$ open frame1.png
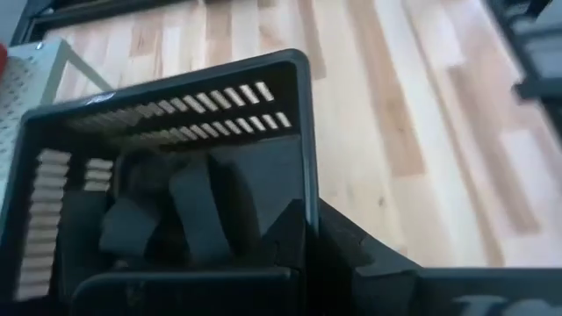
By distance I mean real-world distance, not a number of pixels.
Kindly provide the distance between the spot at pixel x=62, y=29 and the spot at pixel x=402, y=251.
roughly 67.3 centimetres
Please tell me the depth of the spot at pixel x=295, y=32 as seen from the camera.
roughly 43.1 centimetres
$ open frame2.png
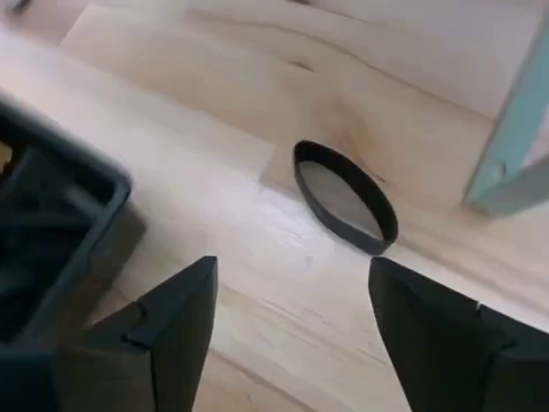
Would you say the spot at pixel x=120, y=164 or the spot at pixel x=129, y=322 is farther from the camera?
the spot at pixel x=120, y=164
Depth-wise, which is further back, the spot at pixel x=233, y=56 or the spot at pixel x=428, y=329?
the spot at pixel x=233, y=56
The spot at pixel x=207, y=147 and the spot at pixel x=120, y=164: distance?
roughly 4.8 centimetres
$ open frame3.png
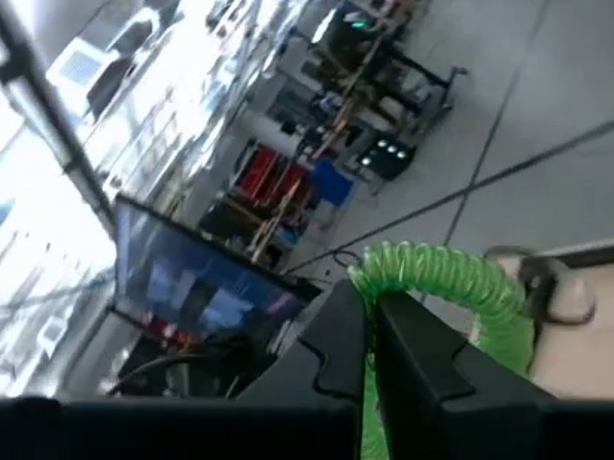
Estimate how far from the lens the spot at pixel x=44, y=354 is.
roughly 427.0 centimetres
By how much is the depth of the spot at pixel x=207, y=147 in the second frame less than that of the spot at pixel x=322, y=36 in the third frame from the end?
23.1 centimetres
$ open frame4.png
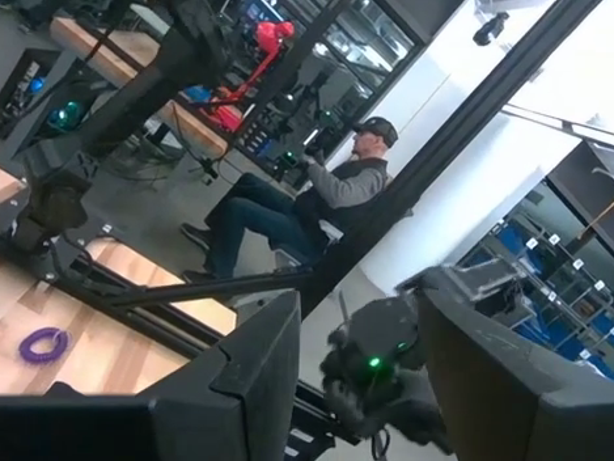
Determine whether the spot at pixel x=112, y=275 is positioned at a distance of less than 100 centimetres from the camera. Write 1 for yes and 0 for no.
1
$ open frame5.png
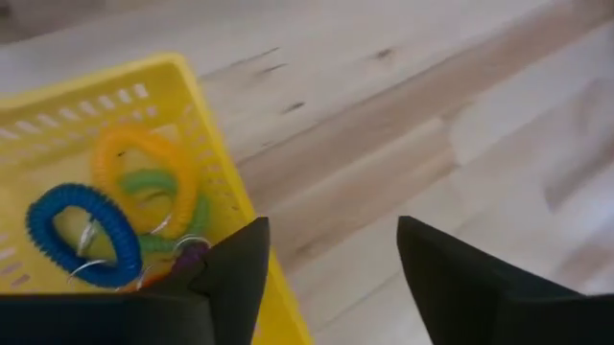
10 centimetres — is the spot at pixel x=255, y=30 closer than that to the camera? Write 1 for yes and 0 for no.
0
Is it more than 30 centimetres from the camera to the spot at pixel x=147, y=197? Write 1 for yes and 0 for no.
0
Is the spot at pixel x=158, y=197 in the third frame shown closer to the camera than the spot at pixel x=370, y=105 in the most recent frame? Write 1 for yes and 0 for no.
0
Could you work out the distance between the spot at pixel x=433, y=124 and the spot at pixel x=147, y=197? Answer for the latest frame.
roughly 20.1 centimetres
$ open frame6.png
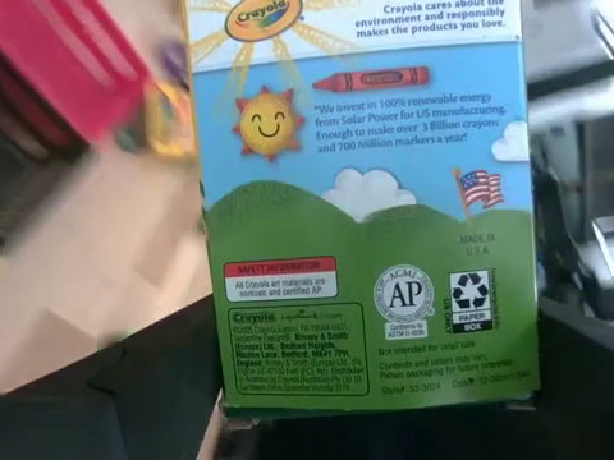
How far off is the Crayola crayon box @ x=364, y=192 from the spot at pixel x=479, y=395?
roughly 4.9 centimetres
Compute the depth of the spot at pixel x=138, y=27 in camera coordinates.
roughly 48.7 centimetres
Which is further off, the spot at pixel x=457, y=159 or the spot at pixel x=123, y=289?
the spot at pixel x=123, y=289
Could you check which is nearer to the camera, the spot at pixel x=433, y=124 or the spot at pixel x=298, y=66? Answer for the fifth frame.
the spot at pixel x=298, y=66
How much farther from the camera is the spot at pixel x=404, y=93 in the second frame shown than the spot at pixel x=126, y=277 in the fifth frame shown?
3.6 centimetres
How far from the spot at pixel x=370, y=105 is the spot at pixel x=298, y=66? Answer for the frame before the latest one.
roughly 5.7 centimetres
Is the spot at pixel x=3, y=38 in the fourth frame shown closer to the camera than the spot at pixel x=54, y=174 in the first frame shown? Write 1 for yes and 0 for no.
0
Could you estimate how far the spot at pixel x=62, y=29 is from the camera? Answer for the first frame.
roughly 52.4 centimetres
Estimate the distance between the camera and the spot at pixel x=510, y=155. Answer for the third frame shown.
roughly 322.3 centimetres
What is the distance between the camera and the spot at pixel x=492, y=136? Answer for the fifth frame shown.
roughly 26.0 centimetres
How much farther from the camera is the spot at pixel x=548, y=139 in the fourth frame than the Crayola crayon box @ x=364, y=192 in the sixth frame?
417.5 centimetres
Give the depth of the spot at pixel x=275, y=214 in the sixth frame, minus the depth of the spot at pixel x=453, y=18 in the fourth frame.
-426.6 centimetres
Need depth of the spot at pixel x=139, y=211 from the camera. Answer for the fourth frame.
roughly 260.5 centimetres
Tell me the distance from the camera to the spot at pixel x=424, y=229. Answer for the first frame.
roughly 29.3 centimetres
